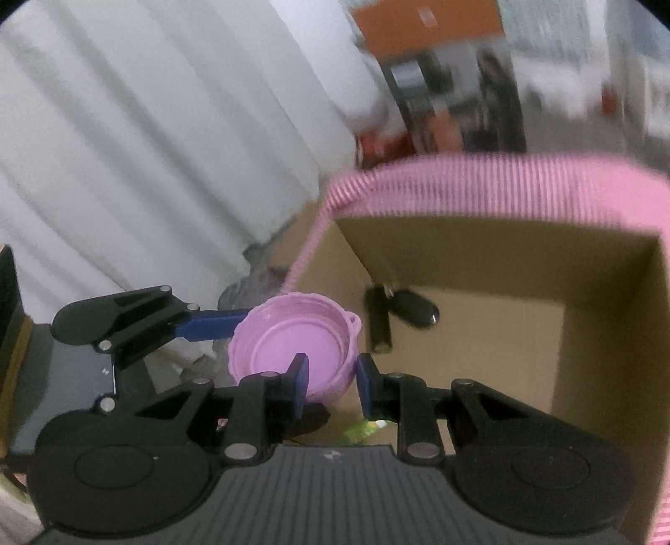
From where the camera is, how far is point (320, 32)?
3.293ft

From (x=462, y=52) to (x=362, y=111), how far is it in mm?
700

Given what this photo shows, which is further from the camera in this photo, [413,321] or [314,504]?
[413,321]

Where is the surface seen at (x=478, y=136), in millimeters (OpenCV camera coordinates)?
(488, -501, 885)

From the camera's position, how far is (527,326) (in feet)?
0.791

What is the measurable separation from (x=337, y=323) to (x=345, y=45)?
1508 mm

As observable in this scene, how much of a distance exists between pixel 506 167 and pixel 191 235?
103.4 cm

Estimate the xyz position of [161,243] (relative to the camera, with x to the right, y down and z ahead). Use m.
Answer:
(-0.595, -0.146, 0.964)

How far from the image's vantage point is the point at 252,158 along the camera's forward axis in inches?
45.29

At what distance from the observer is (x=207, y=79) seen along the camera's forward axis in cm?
91.0

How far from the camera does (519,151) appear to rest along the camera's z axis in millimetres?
863

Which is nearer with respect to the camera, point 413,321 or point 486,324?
point 486,324

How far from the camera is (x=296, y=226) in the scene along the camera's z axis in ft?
3.309

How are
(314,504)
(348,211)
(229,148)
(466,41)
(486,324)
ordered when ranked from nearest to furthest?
1. (314,504)
2. (486,324)
3. (348,211)
4. (466,41)
5. (229,148)

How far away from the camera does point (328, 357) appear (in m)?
0.154

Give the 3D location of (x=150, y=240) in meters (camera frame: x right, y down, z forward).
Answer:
(-0.620, -0.155, 0.927)

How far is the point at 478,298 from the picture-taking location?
273mm

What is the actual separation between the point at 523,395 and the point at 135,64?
1.266 meters

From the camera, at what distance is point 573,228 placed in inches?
6.44

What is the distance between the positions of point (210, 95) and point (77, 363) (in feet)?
3.808

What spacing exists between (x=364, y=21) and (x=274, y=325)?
929mm

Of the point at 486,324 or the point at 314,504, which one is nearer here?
the point at 314,504

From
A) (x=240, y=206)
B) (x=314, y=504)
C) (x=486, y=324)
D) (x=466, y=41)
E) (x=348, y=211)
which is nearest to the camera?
(x=314, y=504)
